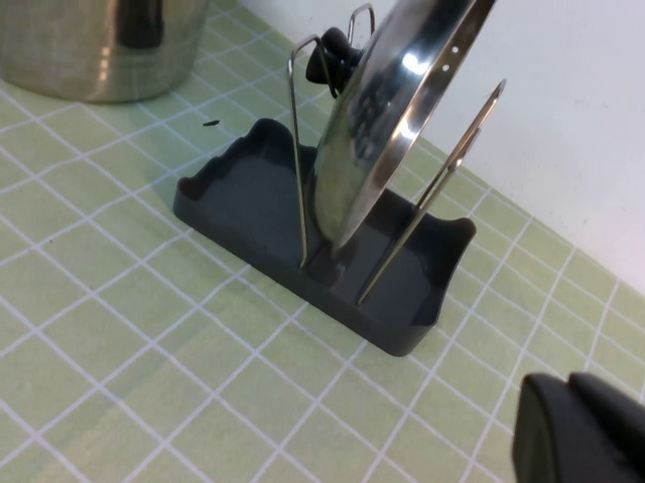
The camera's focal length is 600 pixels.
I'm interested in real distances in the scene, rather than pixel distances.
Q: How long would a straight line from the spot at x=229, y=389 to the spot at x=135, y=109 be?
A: Roughly 0.268 m
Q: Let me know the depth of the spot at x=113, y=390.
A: Roughly 0.332 m
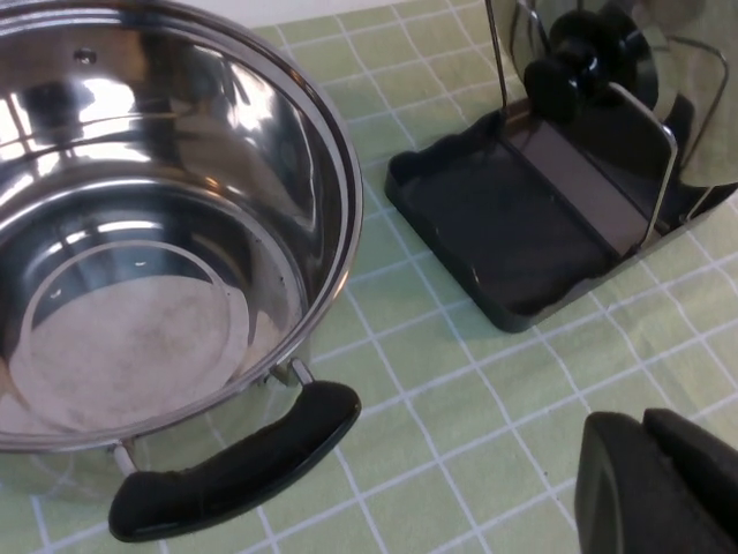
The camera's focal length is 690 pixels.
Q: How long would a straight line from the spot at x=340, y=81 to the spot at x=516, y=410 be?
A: Roughly 0.287 m
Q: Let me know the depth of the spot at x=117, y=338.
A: Roughly 0.398 m
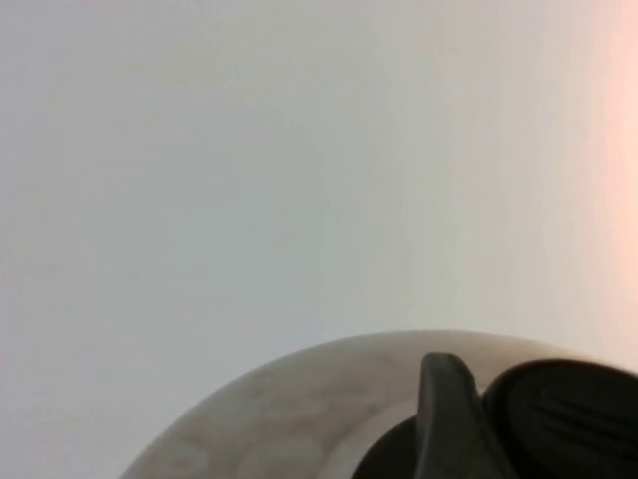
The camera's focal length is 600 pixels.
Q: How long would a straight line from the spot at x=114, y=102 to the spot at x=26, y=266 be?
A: Roughly 0.111 m
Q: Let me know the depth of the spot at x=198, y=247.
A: Roughly 0.389 m
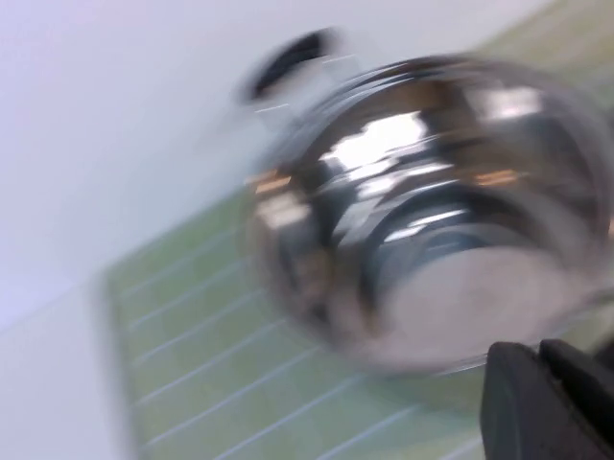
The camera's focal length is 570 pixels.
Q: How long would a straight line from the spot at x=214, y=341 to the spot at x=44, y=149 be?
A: Roughly 0.231 m
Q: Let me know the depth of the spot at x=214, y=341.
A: Roughly 0.536 m
